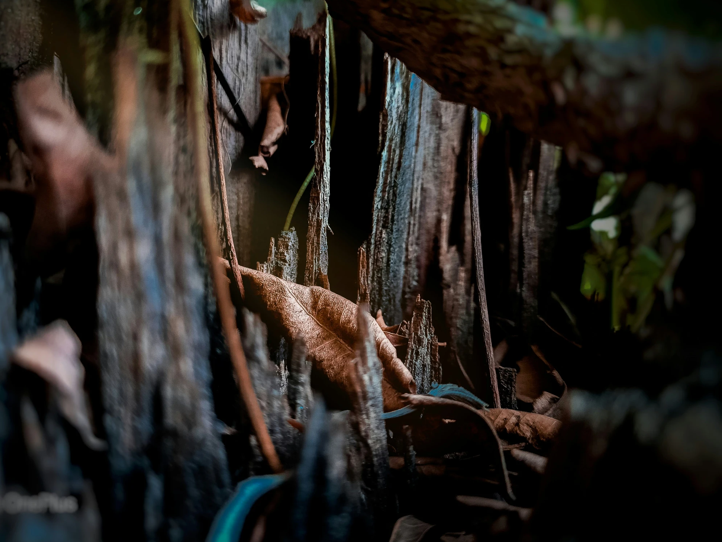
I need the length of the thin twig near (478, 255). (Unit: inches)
6.1 inches
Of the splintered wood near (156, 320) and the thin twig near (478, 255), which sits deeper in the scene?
the thin twig
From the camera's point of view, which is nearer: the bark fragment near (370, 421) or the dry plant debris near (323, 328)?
the bark fragment
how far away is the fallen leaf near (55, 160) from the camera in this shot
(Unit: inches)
6.2 inches
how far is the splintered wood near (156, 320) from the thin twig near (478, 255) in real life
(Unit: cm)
17.7 centimetres
